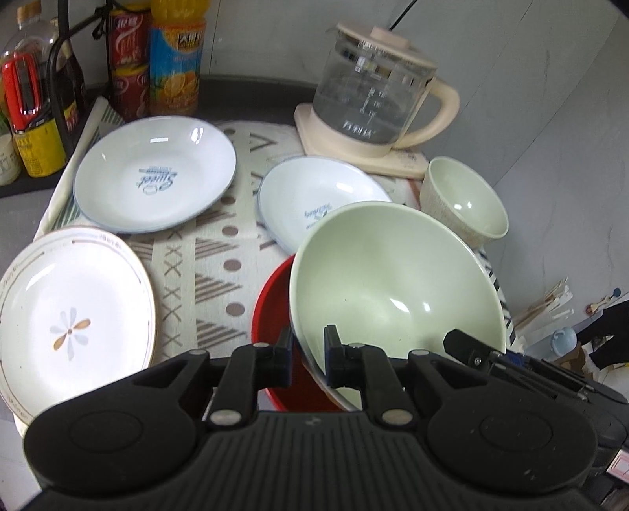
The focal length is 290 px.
[request] Depth of the spot at <214, 369> from the viewer (cm)? Digits only.
[reply] 9.2
[request] Depth of the spot at <293, 72> from the viewer (cm)? Digits only.
[reply] 44.5
[request] Depth of the spot at <208, 500> from the viewer (cm)? Digits only.
[reply] 3.4
[request] Depth of the spot at <253, 86> from the viewer (cm)? Digits only.
[reply] 43.5
[request] Depth of the spot at <164, 160> from the viewer (cm)? Digits only.
[reply] 33.2
